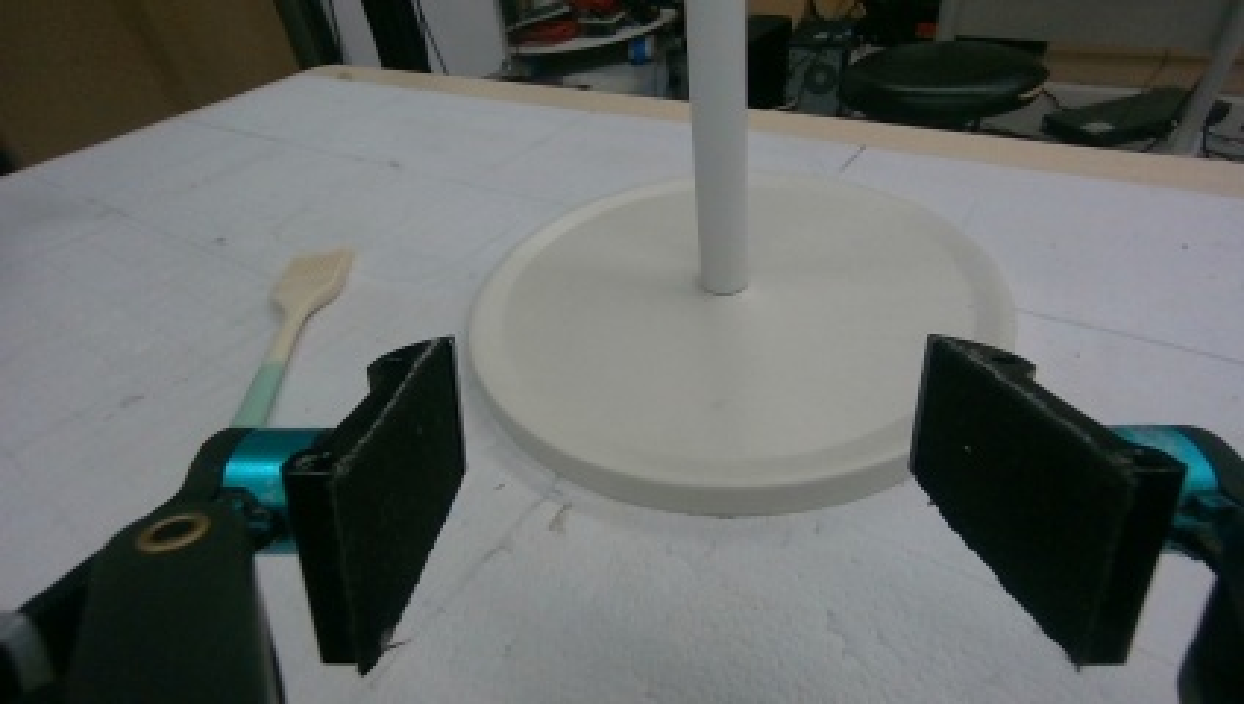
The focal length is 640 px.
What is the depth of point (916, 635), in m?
0.151
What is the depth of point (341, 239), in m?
0.355
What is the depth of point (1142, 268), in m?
0.248
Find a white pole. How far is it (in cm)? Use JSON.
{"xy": [723, 256], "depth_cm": 24.1}
